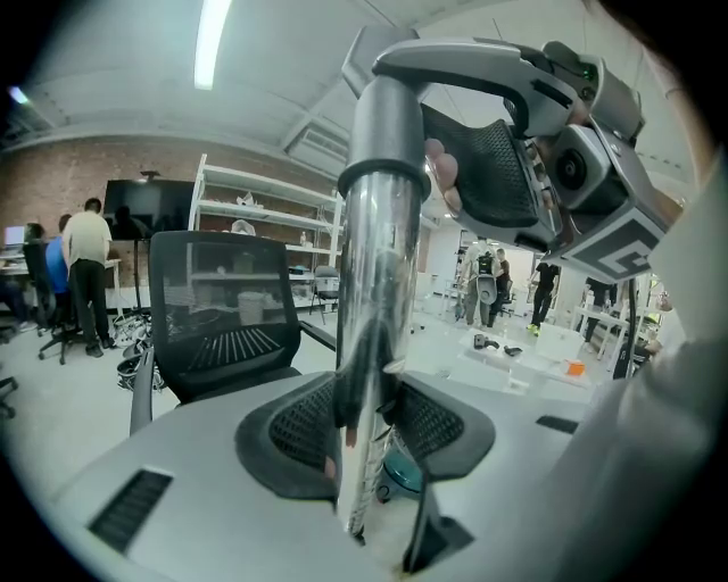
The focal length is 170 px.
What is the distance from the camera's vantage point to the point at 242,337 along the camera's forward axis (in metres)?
0.524

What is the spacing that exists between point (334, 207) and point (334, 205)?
0.157 metres

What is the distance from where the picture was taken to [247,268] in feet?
1.850

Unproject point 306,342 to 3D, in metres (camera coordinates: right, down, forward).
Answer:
(-0.655, 0.629, 1.906)

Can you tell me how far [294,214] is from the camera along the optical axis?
2.938m

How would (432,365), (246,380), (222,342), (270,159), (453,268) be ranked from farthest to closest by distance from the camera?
(453,268) → (270,159) → (432,365) → (246,380) → (222,342)

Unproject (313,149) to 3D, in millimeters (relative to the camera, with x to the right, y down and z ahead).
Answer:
(-815, -2291, 2334)

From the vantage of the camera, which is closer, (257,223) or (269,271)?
(269,271)

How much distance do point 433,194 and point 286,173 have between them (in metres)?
3.769

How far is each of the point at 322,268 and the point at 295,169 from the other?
202.2 cm

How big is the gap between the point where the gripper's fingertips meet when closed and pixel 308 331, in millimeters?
599

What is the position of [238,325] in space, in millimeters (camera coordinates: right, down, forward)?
(-430, 128, 515)

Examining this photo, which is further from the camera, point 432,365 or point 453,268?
point 453,268

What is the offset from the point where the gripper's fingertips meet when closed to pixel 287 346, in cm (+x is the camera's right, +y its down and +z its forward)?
(-31.2, 17.8, 53.3)

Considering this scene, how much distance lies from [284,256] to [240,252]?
18.1cm

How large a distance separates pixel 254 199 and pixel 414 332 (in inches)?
133.02

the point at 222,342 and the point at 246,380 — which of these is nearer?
the point at 222,342

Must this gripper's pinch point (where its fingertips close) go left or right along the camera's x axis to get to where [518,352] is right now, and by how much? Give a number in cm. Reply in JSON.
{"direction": "right", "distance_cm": 117.7}

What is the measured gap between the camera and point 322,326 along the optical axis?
237.9 cm

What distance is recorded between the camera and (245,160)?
2137 mm

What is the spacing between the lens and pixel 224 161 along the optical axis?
191.7 cm

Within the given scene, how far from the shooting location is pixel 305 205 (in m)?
3.055

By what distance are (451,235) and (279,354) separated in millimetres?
6578

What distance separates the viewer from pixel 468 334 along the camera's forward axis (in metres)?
1.490

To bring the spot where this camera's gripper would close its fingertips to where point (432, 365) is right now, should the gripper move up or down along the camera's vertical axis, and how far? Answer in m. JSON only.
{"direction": "down", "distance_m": 0.777}

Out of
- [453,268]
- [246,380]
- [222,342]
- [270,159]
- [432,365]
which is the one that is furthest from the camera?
[453,268]

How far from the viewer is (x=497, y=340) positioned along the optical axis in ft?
4.353
